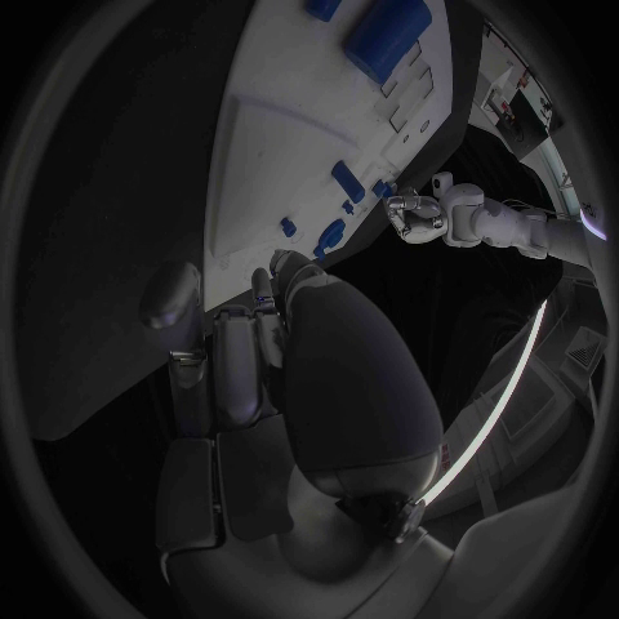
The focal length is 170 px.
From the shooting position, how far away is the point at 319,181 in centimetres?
14.8

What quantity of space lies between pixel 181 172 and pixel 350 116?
0.464 feet

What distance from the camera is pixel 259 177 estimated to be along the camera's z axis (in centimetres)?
10.1

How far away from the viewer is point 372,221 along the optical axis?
46.1 cm

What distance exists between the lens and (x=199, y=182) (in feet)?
0.302

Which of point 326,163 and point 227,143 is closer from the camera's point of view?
point 227,143

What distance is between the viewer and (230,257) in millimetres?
162

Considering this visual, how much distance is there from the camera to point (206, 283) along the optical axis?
0.536 ft

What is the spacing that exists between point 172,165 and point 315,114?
10.2 centimetres

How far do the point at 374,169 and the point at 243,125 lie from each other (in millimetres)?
225

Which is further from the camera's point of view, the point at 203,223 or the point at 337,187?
the point at 337,187

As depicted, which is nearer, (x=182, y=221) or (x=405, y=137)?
(x=182, y=221)

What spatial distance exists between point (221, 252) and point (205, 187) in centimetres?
4.3

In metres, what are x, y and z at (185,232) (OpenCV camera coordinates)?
(-0.093, -0.047, 0.111)

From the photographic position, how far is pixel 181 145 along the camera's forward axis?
66mm

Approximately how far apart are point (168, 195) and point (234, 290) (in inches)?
5.72

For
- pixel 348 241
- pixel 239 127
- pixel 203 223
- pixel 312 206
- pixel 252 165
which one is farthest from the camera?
pixel 348 241

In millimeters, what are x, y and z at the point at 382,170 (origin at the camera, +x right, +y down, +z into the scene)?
(128, -182, 235)

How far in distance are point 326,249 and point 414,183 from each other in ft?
1.200

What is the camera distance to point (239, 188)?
0.316ft

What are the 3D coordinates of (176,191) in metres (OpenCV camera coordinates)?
(-0.083, -0.061, 0.084)

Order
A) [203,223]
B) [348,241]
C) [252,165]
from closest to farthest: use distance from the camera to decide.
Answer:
1. [252,165]
2. [203,223]
3. [348,241]

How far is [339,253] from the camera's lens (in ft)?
1.663
